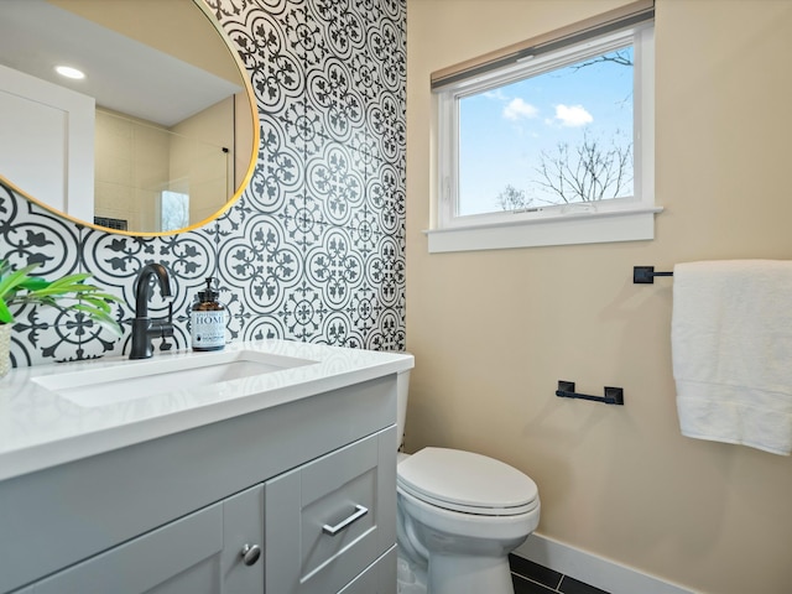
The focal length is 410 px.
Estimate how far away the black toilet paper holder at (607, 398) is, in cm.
139.6
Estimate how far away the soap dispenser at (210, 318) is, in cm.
103.8
